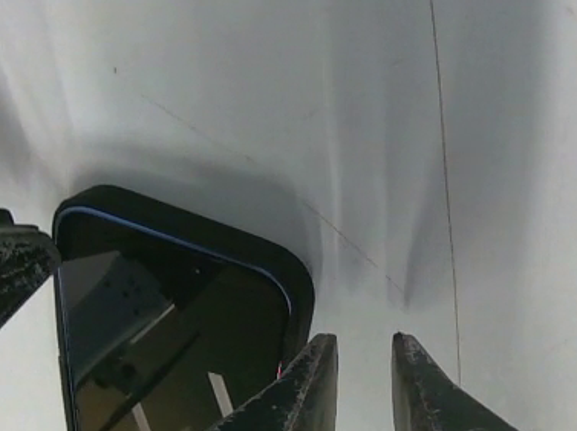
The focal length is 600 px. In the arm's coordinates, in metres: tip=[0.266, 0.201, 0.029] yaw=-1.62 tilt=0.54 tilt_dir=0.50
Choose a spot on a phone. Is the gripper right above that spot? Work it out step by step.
Phone: pixel (182, 312)
Going straight down, the gripper lands at: (375, 310)
Error right in the picture: about -0.051 m
Error up in the picture: about -0.002 m
Picture right, in the arm's axes = (cos(yaw), sin(yaw)) = (cos(-1.62), sin(-1.62)) = (-0.049, -0.999)
Picture up, in the arm's axes = (-sin(yaw), cos(yaw)) = (0.999, -0.049)
Move = error right * picture right + error up * picture up = -0.051 * (-0.049, -0.999) + (-0.002) * (0.999, -0.049) = (0.001, 0.051) m
Goal = tip + move = (0.266, 0.201) + (0.001, 0.051) = (0.267, 0.252) m
Distance to move = sqrt(0.001^2 + 0.051^2) = 0.051 m
Lined up (within 0.02 m)? 0.051 >= 0.02, so no
